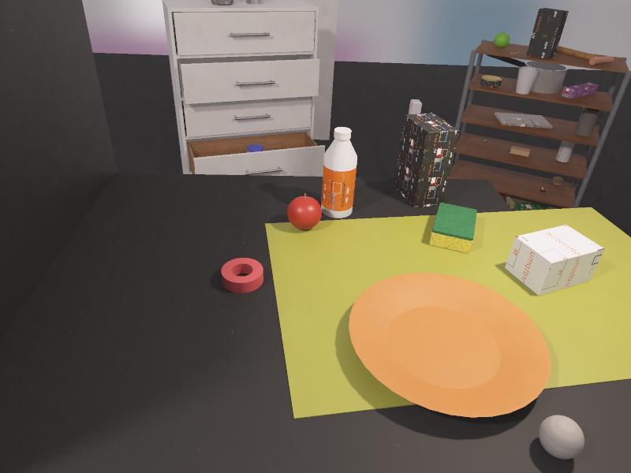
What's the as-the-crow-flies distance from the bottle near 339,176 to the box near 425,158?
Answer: 17.0cm
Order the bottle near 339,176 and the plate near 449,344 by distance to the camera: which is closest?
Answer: the plate
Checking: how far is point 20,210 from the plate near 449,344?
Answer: 60.9cm
